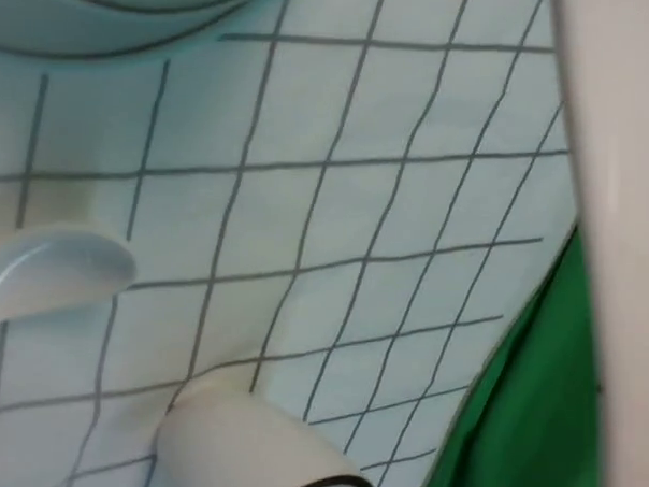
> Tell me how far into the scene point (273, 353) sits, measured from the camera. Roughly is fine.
It's about 42 cm away.
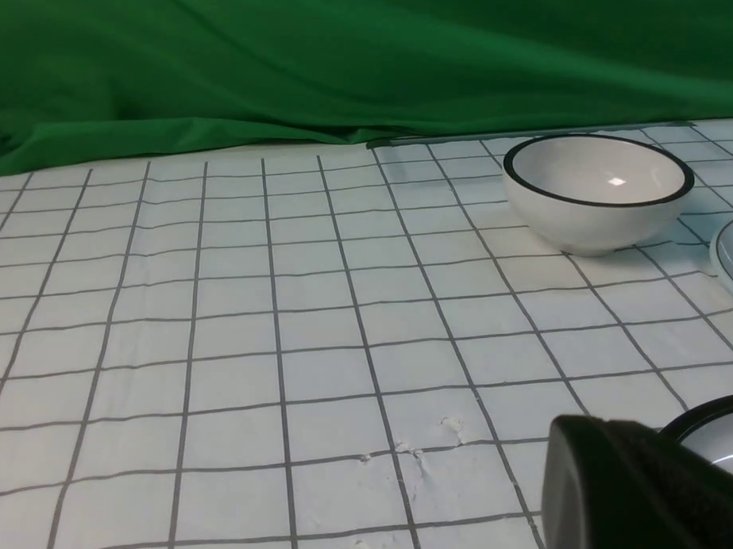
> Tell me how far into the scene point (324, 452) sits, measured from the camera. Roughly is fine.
It's about 32 cm away.
